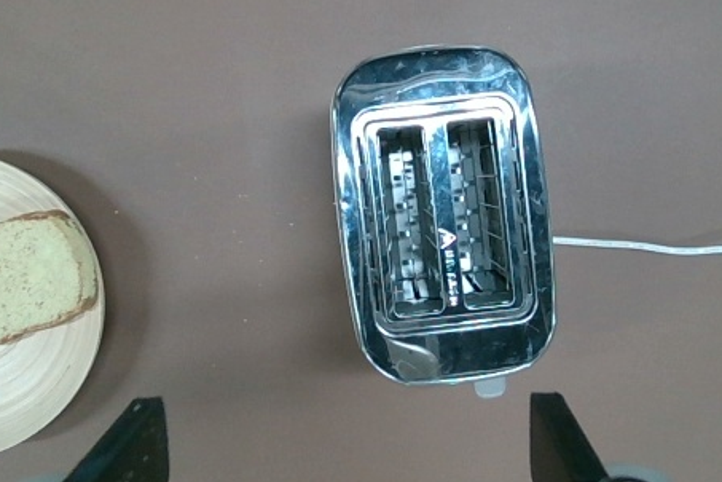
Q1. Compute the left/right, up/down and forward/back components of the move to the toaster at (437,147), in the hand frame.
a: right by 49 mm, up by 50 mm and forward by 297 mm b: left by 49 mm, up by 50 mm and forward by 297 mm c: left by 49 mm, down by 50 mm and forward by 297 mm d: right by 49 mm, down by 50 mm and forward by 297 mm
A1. a

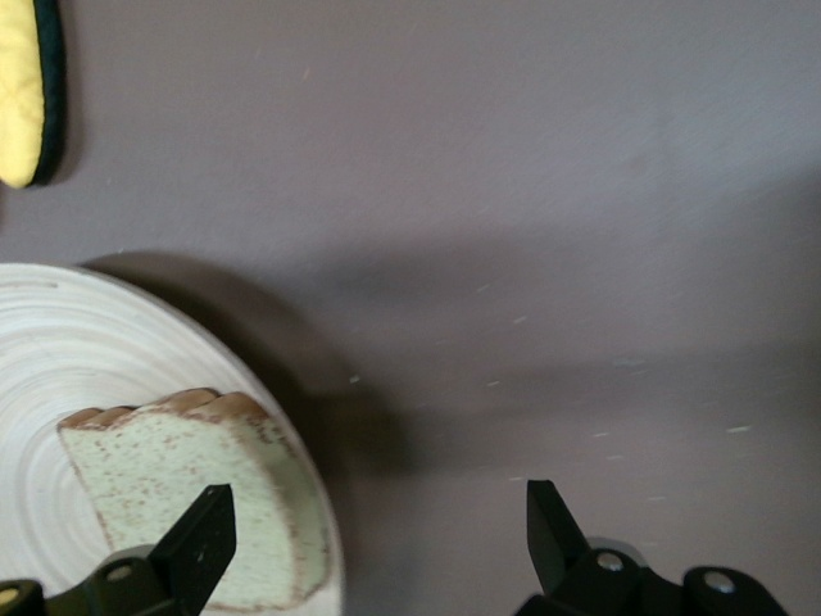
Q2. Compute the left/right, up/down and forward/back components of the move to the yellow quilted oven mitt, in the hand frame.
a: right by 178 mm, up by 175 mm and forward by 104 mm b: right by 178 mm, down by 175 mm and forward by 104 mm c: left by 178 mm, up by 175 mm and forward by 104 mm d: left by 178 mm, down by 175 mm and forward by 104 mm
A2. c

